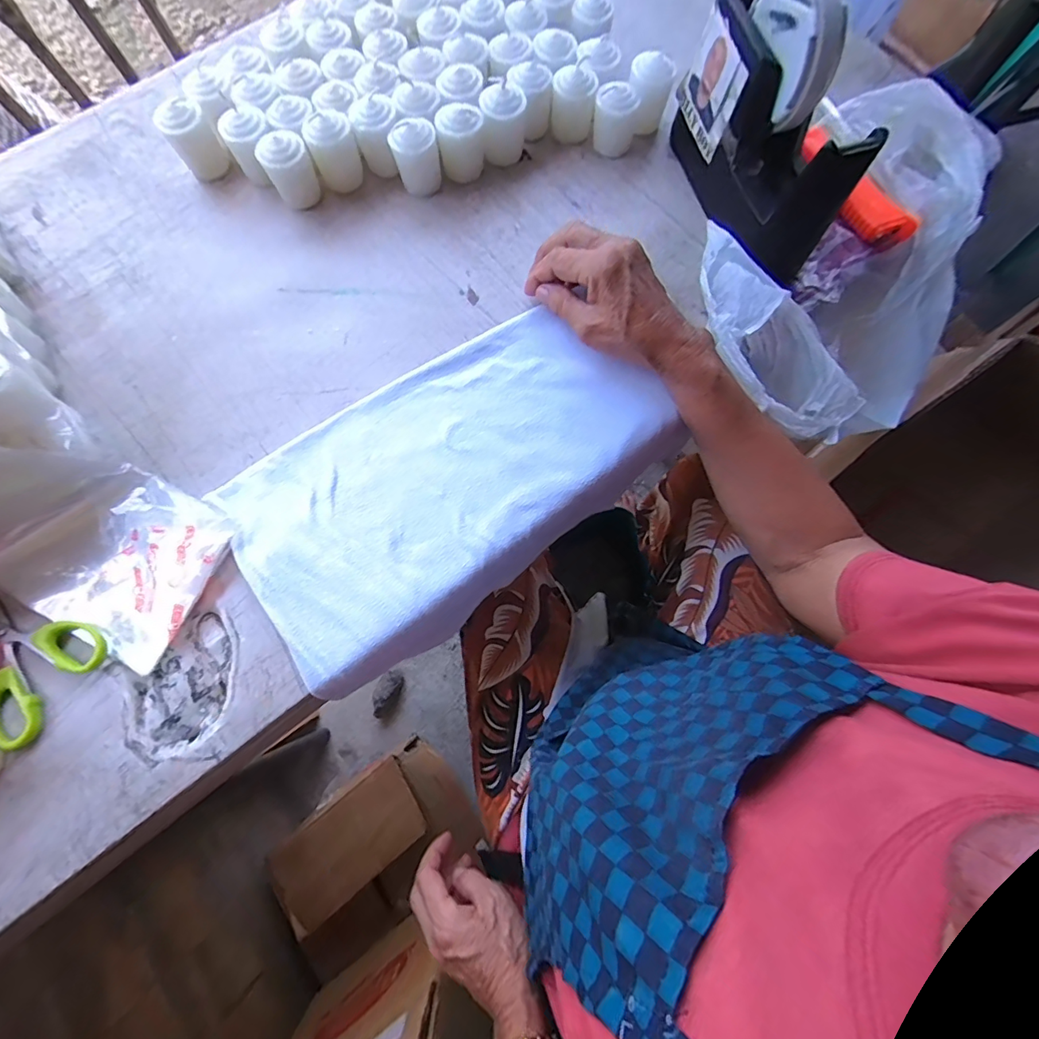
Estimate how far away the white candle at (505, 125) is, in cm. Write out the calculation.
Edge pixels: (502, 82), (502, 167)
Real size ≈ 7.4 cm
Size in pixels = 167 - 82 = 85 px
Focal length ≈ 460 px
Distance from the camera = focal length * real size / size in pixels = 460 * 7.4 / 85 = 40.0 cm
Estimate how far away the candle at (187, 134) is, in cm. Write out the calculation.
Edge pixels: (165, 100), (223, 177)
Real size ≈ 8.2 cm
Size in pixels = sqrt((223 - 165)^2 + (177 - 100)^2) = 96 px
Distance from the camera = focal length * real size / size in pixels = 460 * 8.2 / 96 = 39.3 cm
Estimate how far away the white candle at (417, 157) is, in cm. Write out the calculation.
Edge pixels: (408, 117), (423, 197)
Real size ≈ 6.8 cm
Size in pixels = sqrt((423 - 408)^2 + (197 - 117)^2) = 81 px
Distance from the camera = focal length * real size / size in pixels = 460 * 6.8 / 81 = 38.6 cm
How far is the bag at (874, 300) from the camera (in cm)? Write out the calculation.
Edge pixels: (734, 376), (997, 137)
Real size ≈ 29.9 cm
Size in pixels = sqrt((997 - 734)^2 + (376 - 137)^2) = 355 px
Distance from the camera = focal length * real size / size in pixels = 460 * 29.9 / 355 = 38.7 cm
